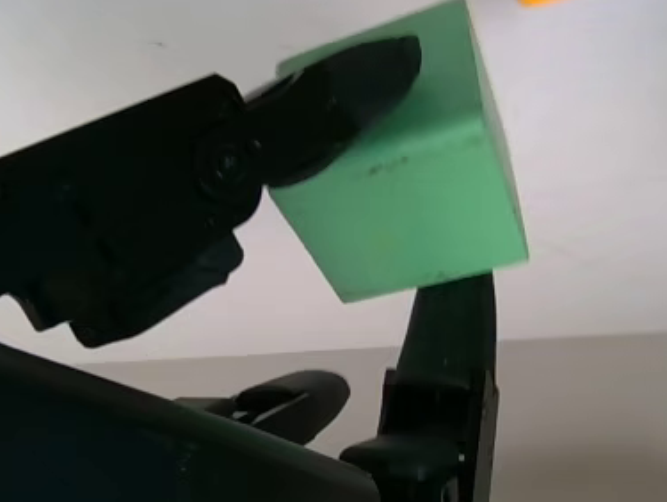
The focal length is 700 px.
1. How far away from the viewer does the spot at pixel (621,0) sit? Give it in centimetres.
Close to 40.1 centimetres.
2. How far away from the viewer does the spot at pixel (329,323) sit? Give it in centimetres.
Close to 69.9 centimetres.
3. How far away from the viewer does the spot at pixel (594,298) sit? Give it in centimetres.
Close to 76.1 centimetres.
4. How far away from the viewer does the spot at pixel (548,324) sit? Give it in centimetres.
Close to 81.3 centimetres.
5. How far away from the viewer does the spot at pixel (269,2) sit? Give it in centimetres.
Close to 36.3 centimetres.
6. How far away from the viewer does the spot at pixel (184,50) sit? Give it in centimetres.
Close to 37.8 centimetres.
